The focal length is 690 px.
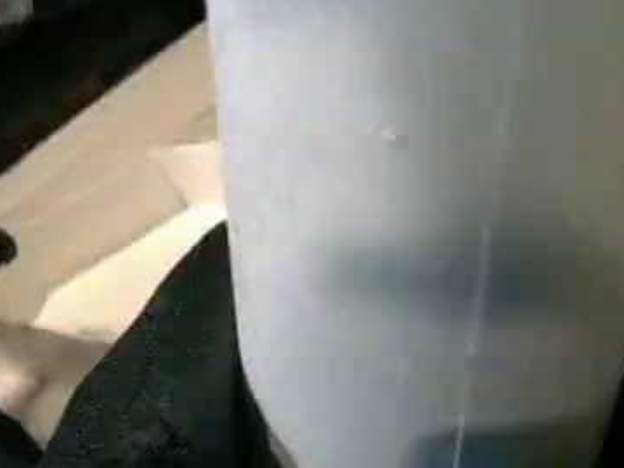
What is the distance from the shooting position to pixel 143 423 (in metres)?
0.067

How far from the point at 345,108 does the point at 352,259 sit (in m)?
0.013

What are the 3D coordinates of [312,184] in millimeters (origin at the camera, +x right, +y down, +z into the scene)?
(0, -4, 55)

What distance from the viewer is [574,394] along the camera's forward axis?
0.063 meters

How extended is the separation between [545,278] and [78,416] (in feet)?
0.149

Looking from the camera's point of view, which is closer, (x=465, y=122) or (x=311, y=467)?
(x=465, y=122)

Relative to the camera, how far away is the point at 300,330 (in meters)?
0.063

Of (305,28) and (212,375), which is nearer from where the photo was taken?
(305,28)

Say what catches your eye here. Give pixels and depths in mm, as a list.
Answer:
- tube [493,120]: 48 mm

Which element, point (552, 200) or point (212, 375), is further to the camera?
point (212, 375)

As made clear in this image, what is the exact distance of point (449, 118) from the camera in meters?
0.048

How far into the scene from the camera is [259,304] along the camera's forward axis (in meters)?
0.066

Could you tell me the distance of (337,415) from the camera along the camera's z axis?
6.5 cm

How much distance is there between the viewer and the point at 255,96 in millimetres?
55

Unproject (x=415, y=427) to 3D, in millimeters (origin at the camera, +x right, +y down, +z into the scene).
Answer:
(9, 18, 63)

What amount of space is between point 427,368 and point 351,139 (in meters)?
0.022

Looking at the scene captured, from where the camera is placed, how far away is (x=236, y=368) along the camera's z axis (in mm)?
76

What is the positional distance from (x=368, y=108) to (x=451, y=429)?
31 millimetres
